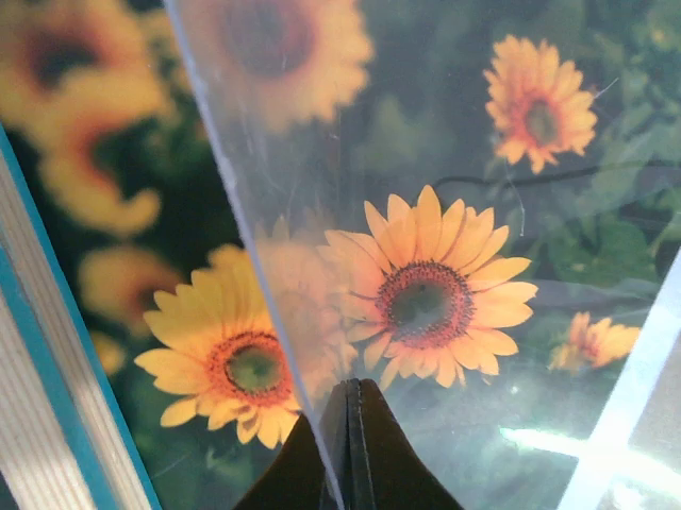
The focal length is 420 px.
Estimate, in the real 3D scene, the distance from point (133,146) to point (278,155). (Unit: cm) Return JSON.
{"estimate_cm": 3.8}
If you measured from the camera, would point (625,453) or point (20,123) be closer? Return JSON.
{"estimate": "point (20,123)"}
Measure how far point (625,453) and point (102,291) are from each other. (Unit: cm) Return JSON.
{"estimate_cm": 19.1}
Distance from point (20,123) to point (127,94) (cm)? Return JSON.
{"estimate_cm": 2.6}
Compute the depth of point (133,146) in camera coordinates. (Unit: cm) Return JSON.
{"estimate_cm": 10.8}
what is distance of point (127,94) to the camera
(Unit: cm) Return JSON.
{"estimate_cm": 10.6}
